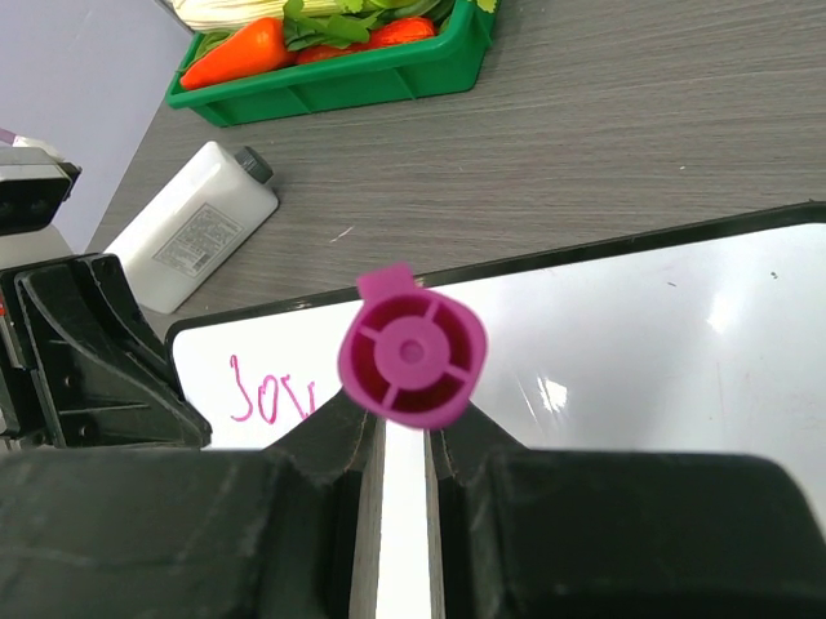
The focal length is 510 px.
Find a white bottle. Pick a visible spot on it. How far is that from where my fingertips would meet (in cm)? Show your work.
Where the fingertips would meet: pixel (405, 370), depth ≈ 14.9 cm
White bottle: pixel (194, 230), depth ≈ 44.9 cm
Forward = object depth - fingertip depth = 44.9 - 14.9 = 30.0 cm
Right of the fingertips ≈ -19.4 cm
Down from the fingertips ≈ -8.8 cm
Straight-line distance = √(forward² + right² + down²) = √(30.0² + (-19.4)² + (-8.8)²) = 36.8 cm
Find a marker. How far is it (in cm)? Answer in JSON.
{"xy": [413, 359], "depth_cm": 6.6}
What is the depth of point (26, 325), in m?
0.255
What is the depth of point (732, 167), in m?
0.288
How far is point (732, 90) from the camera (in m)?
0.305
